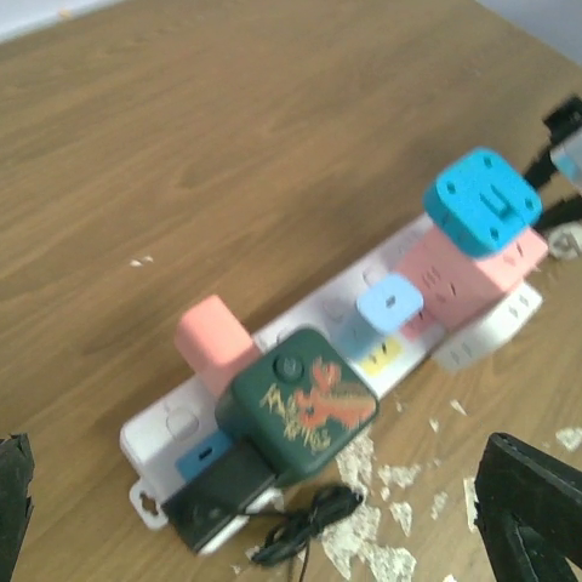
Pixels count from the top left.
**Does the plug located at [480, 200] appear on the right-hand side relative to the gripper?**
yes

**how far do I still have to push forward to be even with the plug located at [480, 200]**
199 millimetres

